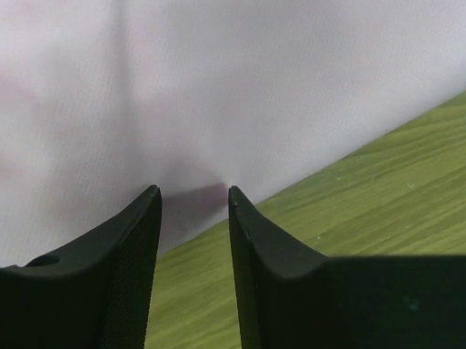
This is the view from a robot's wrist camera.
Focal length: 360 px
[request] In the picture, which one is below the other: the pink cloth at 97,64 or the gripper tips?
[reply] the gripper tips
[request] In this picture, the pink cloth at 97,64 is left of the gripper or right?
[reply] left
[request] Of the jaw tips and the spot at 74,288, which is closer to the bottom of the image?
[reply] the spot at 74,288
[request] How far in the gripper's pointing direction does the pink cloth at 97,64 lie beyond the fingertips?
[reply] about 32 millimetres
